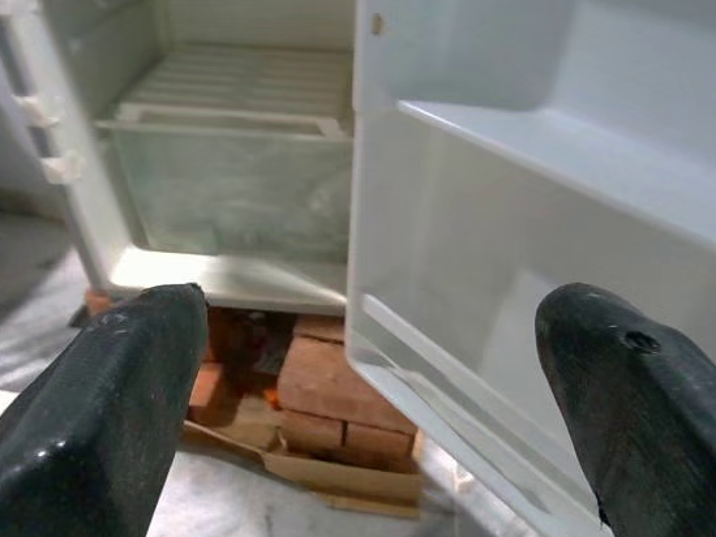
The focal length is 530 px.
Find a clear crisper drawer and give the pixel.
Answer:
(234, 200)

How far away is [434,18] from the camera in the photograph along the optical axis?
38.5 cm

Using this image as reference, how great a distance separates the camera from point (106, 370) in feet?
0.206

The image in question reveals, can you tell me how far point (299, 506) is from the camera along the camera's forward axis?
2.547 ft

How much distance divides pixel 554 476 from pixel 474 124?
326 millimetres

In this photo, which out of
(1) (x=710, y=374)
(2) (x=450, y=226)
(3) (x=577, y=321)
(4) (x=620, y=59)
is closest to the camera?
(1) (x=710, y=374)

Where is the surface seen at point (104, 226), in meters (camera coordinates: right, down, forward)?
(-0.360, -0.060, 0.735)

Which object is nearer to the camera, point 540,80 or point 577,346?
point 577,346

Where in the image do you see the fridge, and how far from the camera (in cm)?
(77, 167), 65.2 cm

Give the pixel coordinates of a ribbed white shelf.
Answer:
(247, 81)

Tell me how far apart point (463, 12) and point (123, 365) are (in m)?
0.393

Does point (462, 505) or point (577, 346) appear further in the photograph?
point (462, 505)

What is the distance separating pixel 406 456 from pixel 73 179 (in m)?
0.592

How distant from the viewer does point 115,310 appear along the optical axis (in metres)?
0.077

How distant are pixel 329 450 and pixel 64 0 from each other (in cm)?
67.7

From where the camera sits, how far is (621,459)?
7.4 centimetres

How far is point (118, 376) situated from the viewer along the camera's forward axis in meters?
0.063

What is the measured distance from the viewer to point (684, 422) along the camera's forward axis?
2.45 inches

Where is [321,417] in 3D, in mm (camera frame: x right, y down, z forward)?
(-53, 214, 745)

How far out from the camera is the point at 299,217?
0.776m
